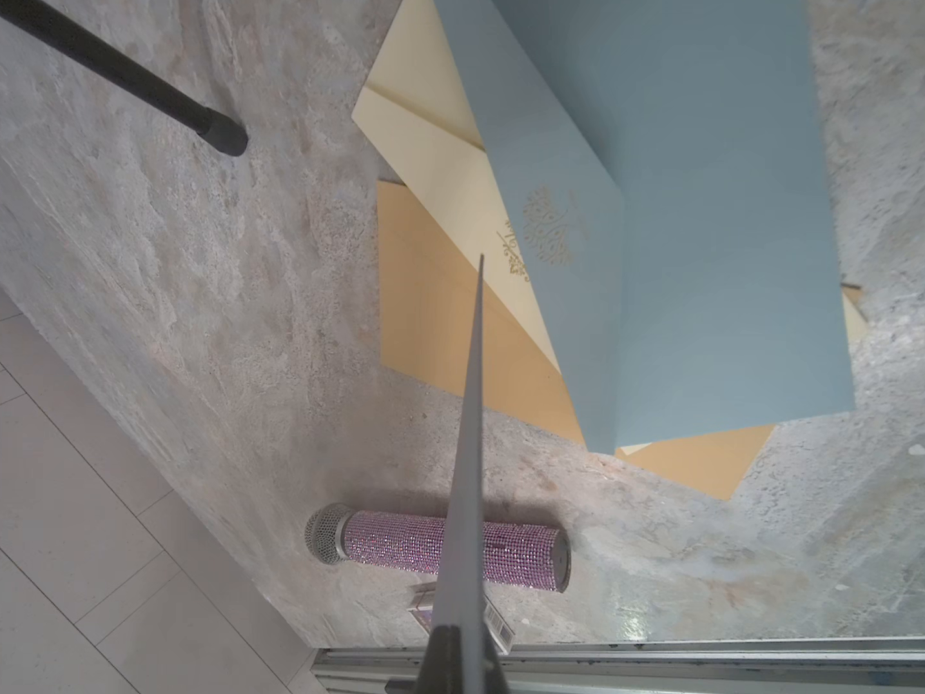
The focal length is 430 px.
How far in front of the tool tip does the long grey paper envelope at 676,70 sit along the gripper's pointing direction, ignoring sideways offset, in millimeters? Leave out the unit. 128
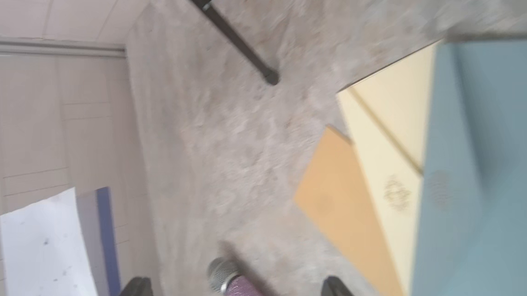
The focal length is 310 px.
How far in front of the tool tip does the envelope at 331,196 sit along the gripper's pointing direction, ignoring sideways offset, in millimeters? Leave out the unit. 225
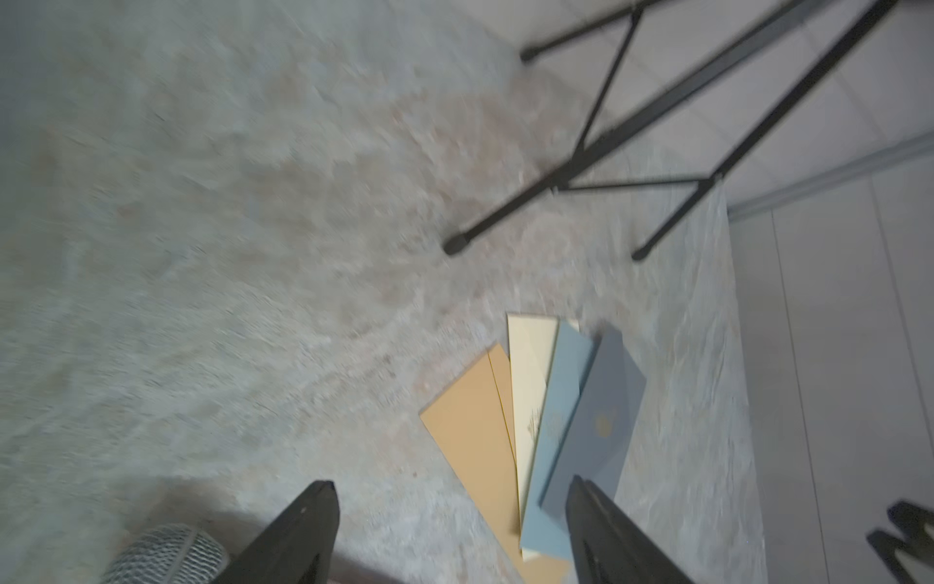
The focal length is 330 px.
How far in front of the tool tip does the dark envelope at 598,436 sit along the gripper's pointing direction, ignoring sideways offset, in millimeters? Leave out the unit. 206
